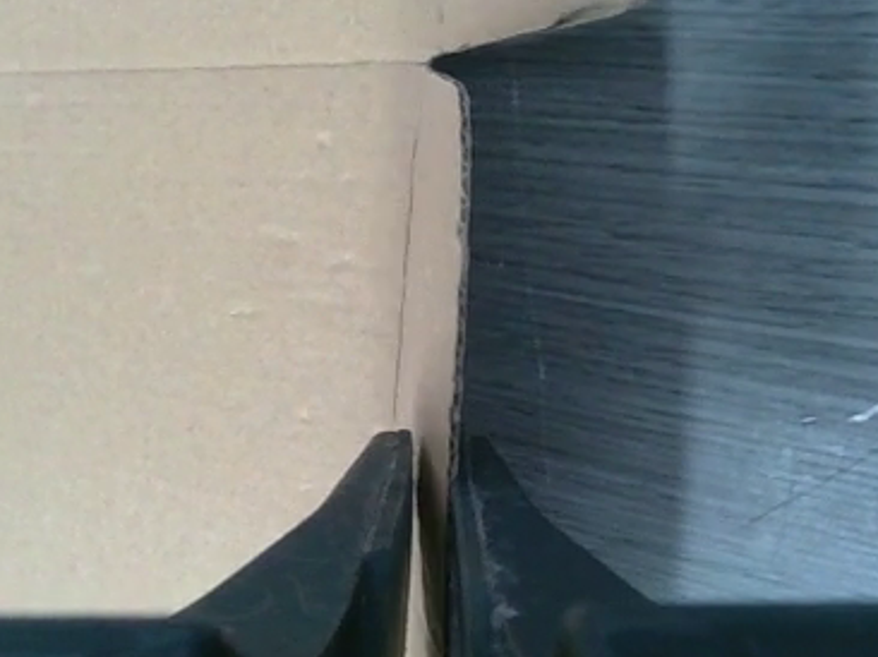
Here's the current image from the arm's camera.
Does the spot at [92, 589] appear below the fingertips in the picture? yes
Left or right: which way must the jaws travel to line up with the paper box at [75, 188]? left
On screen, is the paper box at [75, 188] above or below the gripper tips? above
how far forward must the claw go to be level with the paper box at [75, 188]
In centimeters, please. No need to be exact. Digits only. 9
